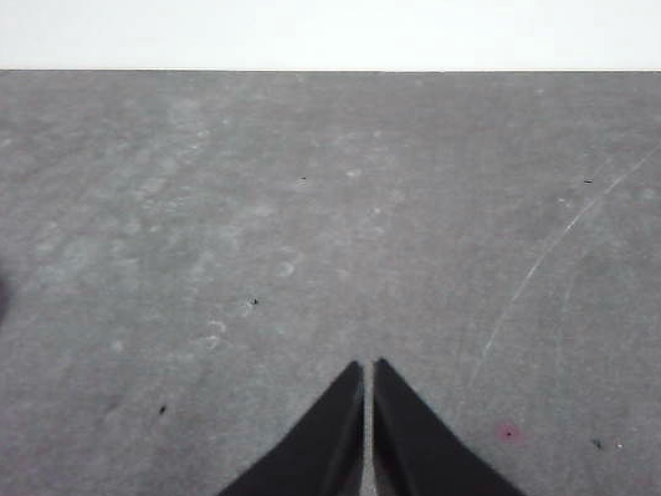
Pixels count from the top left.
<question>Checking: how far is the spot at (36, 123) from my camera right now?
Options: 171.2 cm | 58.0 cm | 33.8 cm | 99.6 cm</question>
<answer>58.0 cm</answer>
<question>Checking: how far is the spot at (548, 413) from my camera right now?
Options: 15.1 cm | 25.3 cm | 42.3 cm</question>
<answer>25.3 cm</answer>
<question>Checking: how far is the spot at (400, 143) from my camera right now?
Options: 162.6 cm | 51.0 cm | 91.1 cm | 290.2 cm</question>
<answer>51.0 cm</answer>
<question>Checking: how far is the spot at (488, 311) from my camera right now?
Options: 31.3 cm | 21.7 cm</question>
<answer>31.3 cm</answer>
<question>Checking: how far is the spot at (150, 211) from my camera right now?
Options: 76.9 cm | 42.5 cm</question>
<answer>42.5 cm</answer>
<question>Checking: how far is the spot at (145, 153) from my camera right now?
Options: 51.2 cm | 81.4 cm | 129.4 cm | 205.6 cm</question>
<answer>51.2 cm</answer>
